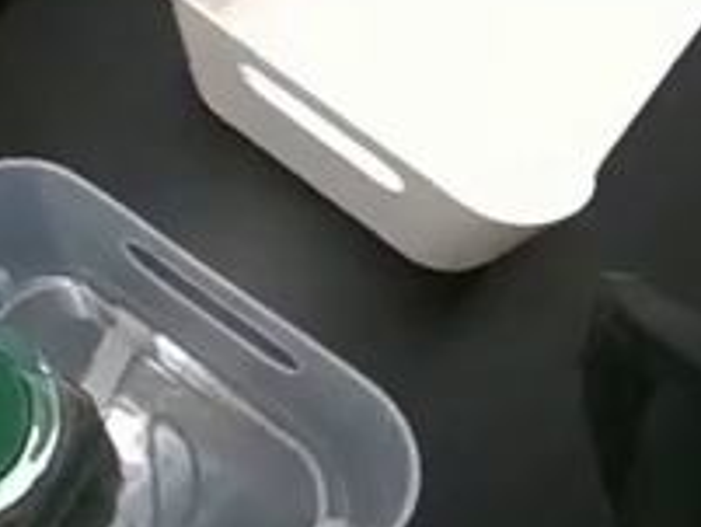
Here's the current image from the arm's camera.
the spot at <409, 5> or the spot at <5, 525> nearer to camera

the spot at <5, 525>

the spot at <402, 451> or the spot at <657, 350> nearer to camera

the spot at <657, 350>

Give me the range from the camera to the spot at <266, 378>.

approximately 13.1 inches

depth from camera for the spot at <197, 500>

approximately 13.8 inches

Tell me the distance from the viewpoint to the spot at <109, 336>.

approximately 14.1 inches

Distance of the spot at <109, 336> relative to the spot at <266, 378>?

approximately 2.4 inches

